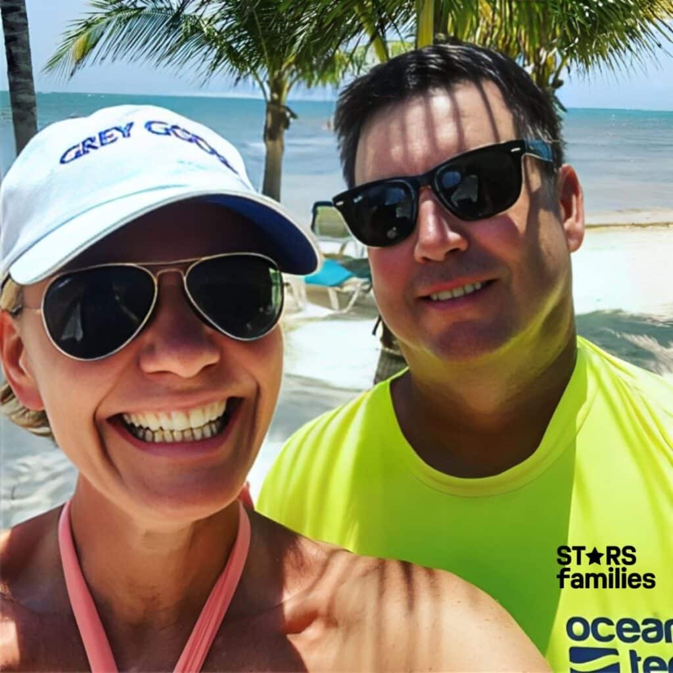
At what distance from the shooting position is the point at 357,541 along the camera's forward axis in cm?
163

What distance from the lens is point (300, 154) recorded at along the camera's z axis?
15672 mm

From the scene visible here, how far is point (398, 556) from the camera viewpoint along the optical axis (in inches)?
62.6

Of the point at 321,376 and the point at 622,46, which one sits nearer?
the point at 622,46

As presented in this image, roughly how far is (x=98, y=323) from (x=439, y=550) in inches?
36.6

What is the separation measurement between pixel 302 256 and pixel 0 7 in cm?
175

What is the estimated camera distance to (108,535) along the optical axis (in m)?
1.20

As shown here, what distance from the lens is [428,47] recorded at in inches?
70.6

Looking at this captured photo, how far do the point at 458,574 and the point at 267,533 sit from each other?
0.49 metres

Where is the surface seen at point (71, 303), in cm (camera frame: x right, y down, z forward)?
(-39, -5, 103)

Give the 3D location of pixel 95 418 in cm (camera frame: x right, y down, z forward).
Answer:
(-35, 12, 104)

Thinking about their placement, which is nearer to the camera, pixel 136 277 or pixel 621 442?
pixel 136 277

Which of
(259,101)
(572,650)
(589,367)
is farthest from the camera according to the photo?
(259,101)

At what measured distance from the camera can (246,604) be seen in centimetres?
122

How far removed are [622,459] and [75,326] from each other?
1177 millimetres

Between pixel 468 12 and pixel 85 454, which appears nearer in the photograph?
pixel 85 454

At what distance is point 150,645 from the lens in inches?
47.6

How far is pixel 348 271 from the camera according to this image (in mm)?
7855

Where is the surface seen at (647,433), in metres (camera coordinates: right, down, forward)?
(0.69, 0.21, 1.57)

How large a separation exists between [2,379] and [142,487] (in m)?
0.56

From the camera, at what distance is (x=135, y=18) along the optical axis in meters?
3.56

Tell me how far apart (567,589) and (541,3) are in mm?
2737

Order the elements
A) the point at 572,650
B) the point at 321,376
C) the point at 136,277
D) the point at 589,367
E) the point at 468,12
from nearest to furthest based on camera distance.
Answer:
the point at 136,277 < the point at 572,650 < the point at 589,367 < the point at 468,12 < the point at 321,376
